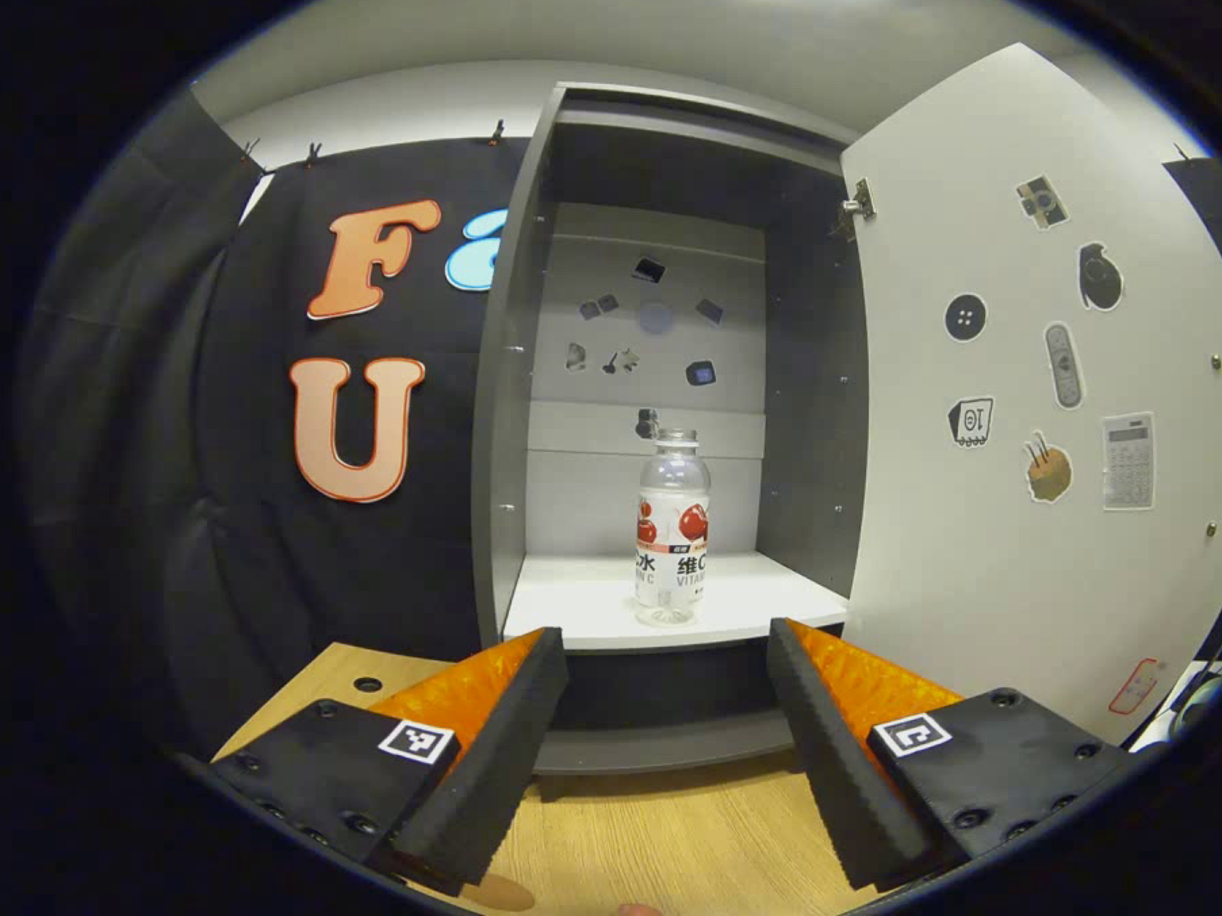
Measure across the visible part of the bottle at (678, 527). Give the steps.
Real size ≈ 6.0 cm
Edge pixels: (638, 525), (707, 529)
Size in the image = √((707 - 638)² + (529 - 525)²) = 69 px
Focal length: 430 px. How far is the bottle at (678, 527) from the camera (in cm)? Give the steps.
Depth = focal length · real size / size in the image = 430 · 6.0 / 69 = 37.4 cm
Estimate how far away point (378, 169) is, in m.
0.675
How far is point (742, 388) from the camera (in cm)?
65.7
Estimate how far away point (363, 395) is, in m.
0.660
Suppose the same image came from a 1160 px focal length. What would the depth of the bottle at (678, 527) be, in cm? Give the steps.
Depth = focal length · real size / size in the image = 1160 · 6.0 / 69 = 100.9 cm
